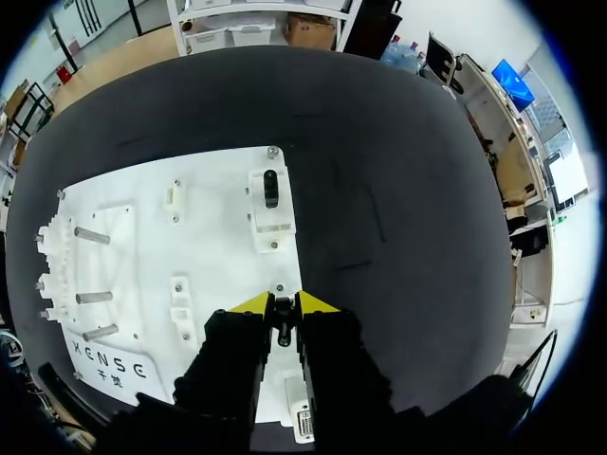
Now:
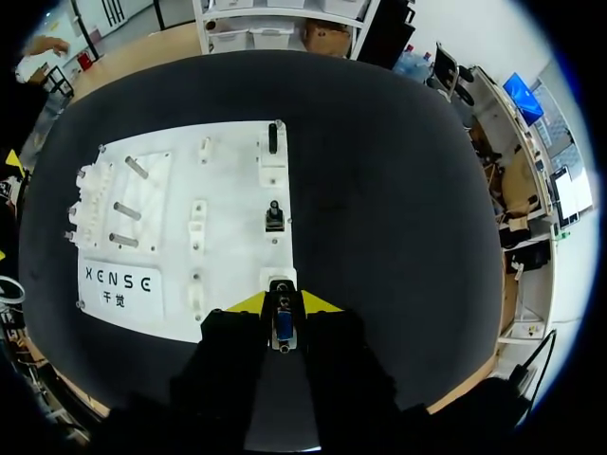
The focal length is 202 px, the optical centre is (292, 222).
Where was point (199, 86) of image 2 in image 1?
[166, 102]
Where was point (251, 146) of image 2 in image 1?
[238, 192]
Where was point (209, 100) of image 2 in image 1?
[177, 121]
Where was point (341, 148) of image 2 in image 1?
[358, 180]
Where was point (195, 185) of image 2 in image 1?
[169, 254]
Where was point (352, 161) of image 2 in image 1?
[372, 197]
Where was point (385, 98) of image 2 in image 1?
[396, 103]
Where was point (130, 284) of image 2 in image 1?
[122, 368]
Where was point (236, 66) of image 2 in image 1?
[211, 71]
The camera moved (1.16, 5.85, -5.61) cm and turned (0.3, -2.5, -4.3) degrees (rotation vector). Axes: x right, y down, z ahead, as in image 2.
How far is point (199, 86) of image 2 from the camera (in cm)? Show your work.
In image 1: (166, 102)
Lens distortion: too large to triangulate
Depth by eye ≈ 24.2 cm
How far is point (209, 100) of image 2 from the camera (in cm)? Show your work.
In image 1: (177, 121)
Lens distortion: too large to triangulate
Depth by eye ≈ 23.5 cm
